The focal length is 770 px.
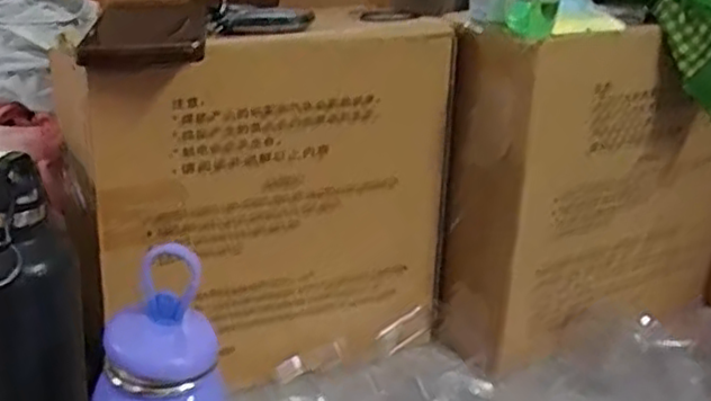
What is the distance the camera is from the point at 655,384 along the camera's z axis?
0.653 metres

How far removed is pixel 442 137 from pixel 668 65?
0.187 metres

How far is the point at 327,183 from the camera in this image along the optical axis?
58.4 cm

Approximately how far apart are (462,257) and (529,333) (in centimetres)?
8.1

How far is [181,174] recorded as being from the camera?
52.0 centimetres

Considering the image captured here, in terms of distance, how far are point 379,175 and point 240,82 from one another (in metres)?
0.143

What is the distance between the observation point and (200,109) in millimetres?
508

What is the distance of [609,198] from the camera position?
659mm

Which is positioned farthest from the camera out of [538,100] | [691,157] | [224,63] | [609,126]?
[691,157]

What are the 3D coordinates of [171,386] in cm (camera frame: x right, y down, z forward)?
(-9.3, 9.3, 38.7)

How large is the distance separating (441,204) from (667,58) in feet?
0.682

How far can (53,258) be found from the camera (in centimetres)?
44.6

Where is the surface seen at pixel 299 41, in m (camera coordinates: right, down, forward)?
(-0.039, -0.111, 0.531)

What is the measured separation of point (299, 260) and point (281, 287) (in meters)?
0.025

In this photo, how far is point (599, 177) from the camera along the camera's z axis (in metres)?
0.642

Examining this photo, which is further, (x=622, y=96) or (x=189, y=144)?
(x=622, y=96)

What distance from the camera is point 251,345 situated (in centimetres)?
60.2

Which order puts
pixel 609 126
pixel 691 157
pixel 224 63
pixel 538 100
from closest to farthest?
pixel 224 63, pixel 538 100, pixel 609 126, pixel 691 157

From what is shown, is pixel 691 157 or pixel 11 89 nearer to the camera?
pixel 11 89

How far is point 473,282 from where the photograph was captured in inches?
26.00

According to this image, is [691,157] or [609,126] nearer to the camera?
[609,126]

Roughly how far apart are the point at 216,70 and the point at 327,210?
0.149 meters

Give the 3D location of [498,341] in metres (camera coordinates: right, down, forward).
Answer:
(0.112, 0.112, 0.656)
